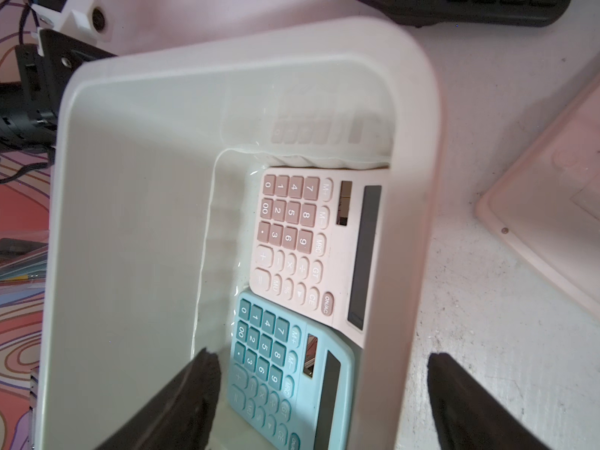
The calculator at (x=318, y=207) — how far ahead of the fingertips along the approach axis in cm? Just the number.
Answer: 13.0
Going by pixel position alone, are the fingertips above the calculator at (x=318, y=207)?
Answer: no
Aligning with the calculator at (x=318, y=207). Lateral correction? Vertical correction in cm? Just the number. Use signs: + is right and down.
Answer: (-0.9, -0.7)
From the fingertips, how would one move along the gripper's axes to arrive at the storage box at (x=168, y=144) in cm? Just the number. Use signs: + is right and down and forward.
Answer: (-12.2, -5.3, +13.3)
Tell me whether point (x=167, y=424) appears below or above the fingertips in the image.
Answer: below
